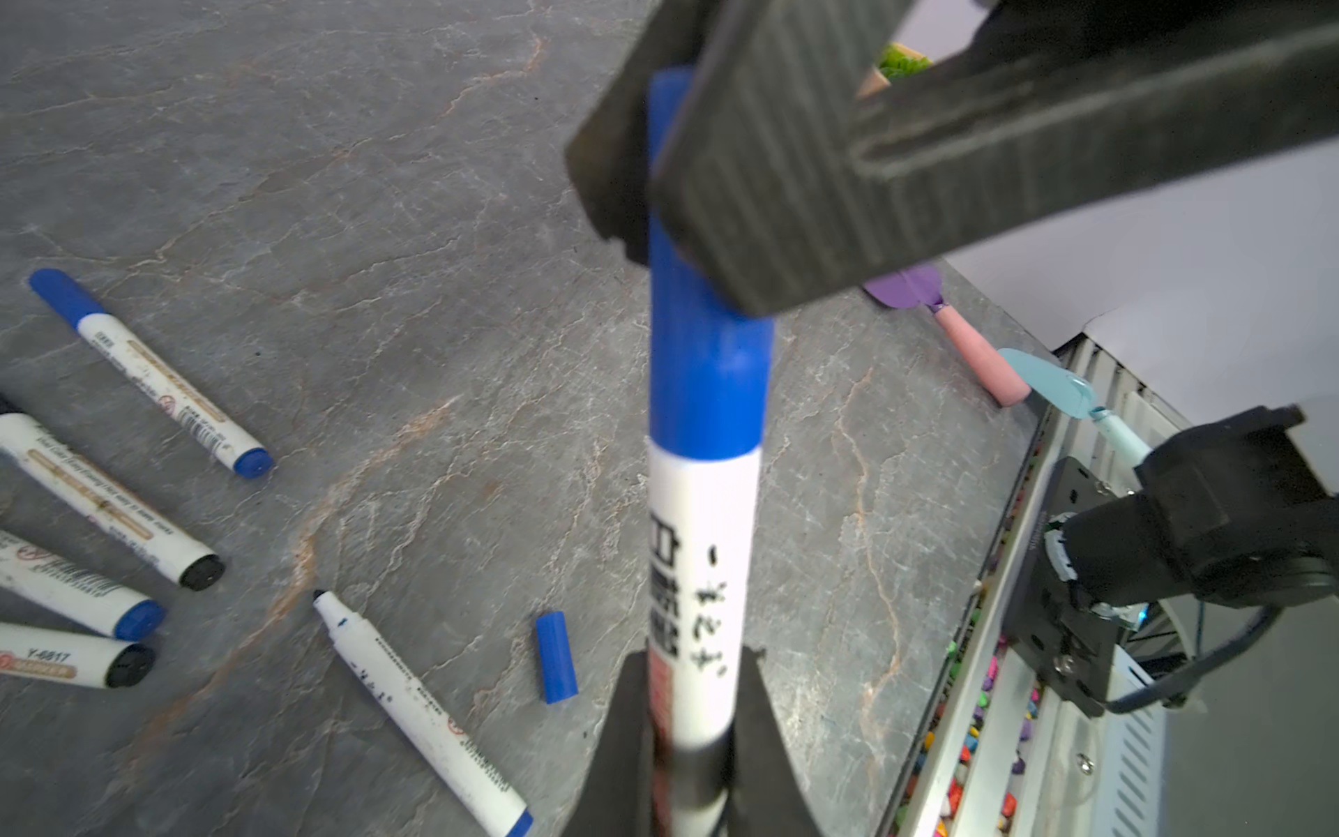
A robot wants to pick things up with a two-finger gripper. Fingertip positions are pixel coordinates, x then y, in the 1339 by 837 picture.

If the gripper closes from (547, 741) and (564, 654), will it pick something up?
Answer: No

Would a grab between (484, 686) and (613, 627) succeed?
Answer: Yes

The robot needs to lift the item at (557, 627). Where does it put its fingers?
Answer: [[513, 672], [591, 645]]

